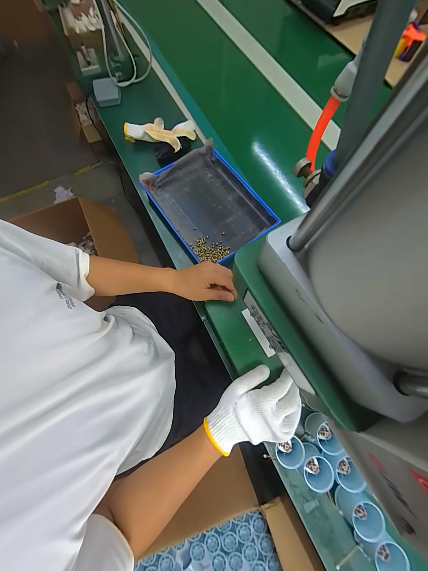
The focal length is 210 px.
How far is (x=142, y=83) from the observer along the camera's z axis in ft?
2.395

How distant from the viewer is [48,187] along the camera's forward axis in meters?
1.536

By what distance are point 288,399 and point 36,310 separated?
1.246ft

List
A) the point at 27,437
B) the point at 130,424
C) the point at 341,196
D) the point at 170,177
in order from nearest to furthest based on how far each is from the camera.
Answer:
the point at 341,196
the point at 27,437
the point at 130,424
the point at 170,177

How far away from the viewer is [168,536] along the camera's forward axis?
1.939ft

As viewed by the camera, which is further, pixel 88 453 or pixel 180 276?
pixel 180 276

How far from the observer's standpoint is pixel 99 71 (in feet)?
2.255

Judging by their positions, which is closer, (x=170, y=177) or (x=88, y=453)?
(x=88, y=453)

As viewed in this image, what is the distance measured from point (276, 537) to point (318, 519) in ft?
1.388

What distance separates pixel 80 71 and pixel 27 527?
1082 mm

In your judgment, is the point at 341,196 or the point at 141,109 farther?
the point at 141,109

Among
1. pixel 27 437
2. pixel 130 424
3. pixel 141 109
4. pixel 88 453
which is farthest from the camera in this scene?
pixel 141 109

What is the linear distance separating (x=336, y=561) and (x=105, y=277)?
658 mm

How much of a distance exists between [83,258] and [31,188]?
1.631 m

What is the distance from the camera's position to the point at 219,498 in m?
0.634

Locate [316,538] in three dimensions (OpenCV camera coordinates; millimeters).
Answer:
(184, 453, 373)

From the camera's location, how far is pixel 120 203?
149.8 cm

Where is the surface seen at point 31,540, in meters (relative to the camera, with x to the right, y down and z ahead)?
(-0.137, 0.192, 0.156)

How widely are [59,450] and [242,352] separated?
0.290 metres

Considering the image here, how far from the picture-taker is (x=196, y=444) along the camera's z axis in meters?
0.353

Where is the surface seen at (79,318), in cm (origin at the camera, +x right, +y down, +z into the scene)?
(-18.0, 4.4, 27.8)

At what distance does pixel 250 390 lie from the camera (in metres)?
0.362

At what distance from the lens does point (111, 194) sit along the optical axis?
4.974 ft
